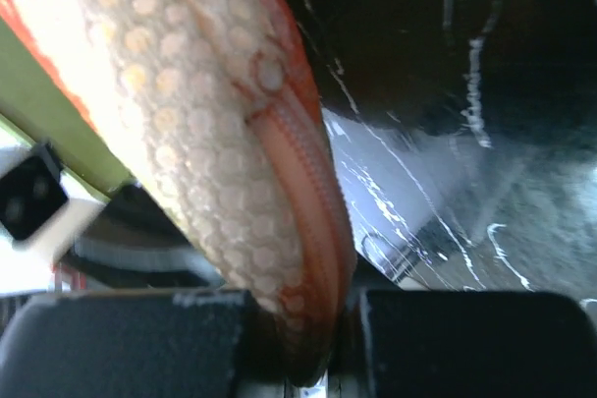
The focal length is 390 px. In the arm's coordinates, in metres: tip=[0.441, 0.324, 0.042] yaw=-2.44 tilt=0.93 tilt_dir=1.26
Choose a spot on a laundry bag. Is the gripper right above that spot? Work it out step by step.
Laundry bag: pixel (178, 124)
Going straight down, the gripper lands at: (370, 166)
Error right in the image ~ -0.015 m
Error up in the image ~ 0.090 m
Image right, in the arm's axes = (cos(yaw), sin(yaw)) = (cos(-2.44), sin(-2.44)) = (-0.764, -0.645)
Image up, in the arm's axes = (-sin(yaw), cos(yaw)) = (0.645, -0.764)
Move = error right * image right + error up * image up = -0.015 * (-0.764, -0.645) + 0.090 * (0.645, -0.764) = (0.070, -0.059) m
Goal = tip + move = (0.441, 0.324) + (0.070, -0.059) = (0.511, 0.265) m
Length of the move = sqrt(0.070**2 + (-0.059)**2) = 0.092 m
Lined up (within 0.02 m)? 0.092 >= 0.02, so no
